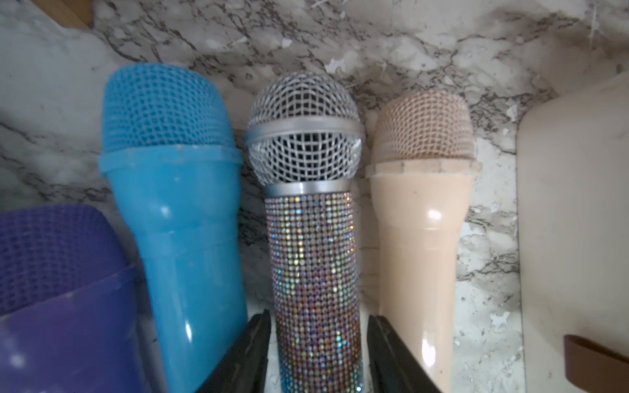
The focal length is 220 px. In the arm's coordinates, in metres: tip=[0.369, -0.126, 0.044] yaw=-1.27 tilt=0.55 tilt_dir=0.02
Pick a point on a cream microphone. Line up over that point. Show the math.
Cream microphone: at (424, 168)
Where the gripper would land: (317, 325)
Gap right in the picture: about 0.039 m
Gap up in the picture: about 0.062 m
Picture right, in the arm's axes = (cos(yaw), sin(yaw)) = (cos(-1.27), sin(-1.27)) = (0.296, -0.955)
Picture up, in the arm's axes = (-sin(yaw), cos(yaw)) = (0.955, 0.296)
Move = gap right * picture right + gap up * picture up = 0.039 * (0.296, -0.955) + 0.062 * (0.955, 0.296) = (0.071, -0.019) m
New position = tip + move = (0.369, -0.126) + (0.071, -0.019) = (0.440, -0.145) m
Distance to move = sqrt(0.071^2 + (-0.019)^2) = 0.073 m
Lined up before moving (within 0.02 m)? 0.073 >= 0.02, so no
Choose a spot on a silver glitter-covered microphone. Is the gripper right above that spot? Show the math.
Silver glitter-covered microphone: at (304, 138)
Where the gripper would land: (317, 325)
Gap right in the picture: about -0.008 m
Gap up in the picture: about 0.071 m
Picture right, in the arm's axes = (cos(yaw), sin(yaw)) = (cos(-1.27), sin(-1.27)) = (0.296, -0.955)
Picture up, in the arm's axes = (-sin(yaw), cos(yaw)) = (0.955, 0.296)
Move = gap right * picture right + gap up * picture up = -0.008 * (0.296, -0.955) + 0.071 * (0.955, 0.296) = (0.065, 0.029) m
New position = tip + move = (0.369, -0.126) + (0.065, 0.029) = (0.434, -0.097) m
Distance to move = sqrt(0.065^2 + 0.029^2) = 0.071 m
Lined up (within 0.02 m)? 0.071 >= 0.02, so no
